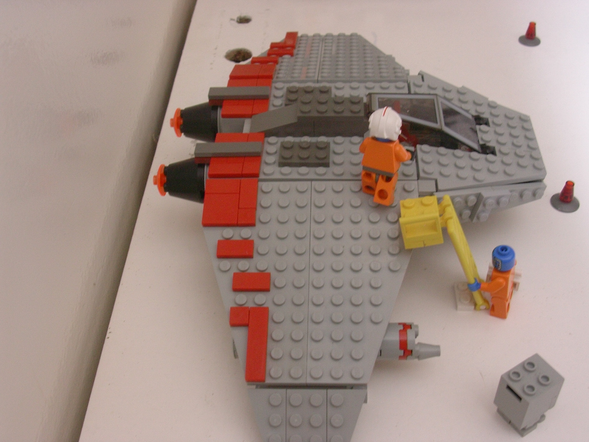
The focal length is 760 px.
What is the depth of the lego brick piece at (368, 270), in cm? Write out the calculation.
Edges: (358, 181), (353, 384)
Actual size ~ 8.6 cm
Size in the image = sqrt((358 - 353)**2 + (384 - 181)**2) = 203 px
Distance = focal length * actual size / size in the image = 760 * 8.6 / 203 = 32.2 cm
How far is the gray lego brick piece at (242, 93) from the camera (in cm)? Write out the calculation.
Edges: (208, 94), (269, 92)
Actual size ~ 3.2 cm
Size in the image = sqrt((269 - 208)**2 + (94 - 92)**2) = 61 px
Distance = focal length * actual size / size in the image = 760 * 3.2 / 61 = 39.9 cm
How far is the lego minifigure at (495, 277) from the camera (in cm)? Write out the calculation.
Edges: (508, 245), (490, 315)
Actual size ~ 3.3 cm
Size in the image = sqrt((508 - 490)**2 + (315 - 245)**2) = 72 px
Distance = focal length * actual size / size in the image = 760 * 3.3 / 72 = 34.8 cm
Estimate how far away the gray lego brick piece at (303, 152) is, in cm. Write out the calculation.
Edges: (279, 153), (330, 153)
Actual size ~ 2.4 cm
Size in the image = 330 - 279 = 51 px
Distance = focal length * actual size / size in the image = 760 * 2.4 / 51 = 35.8 cm
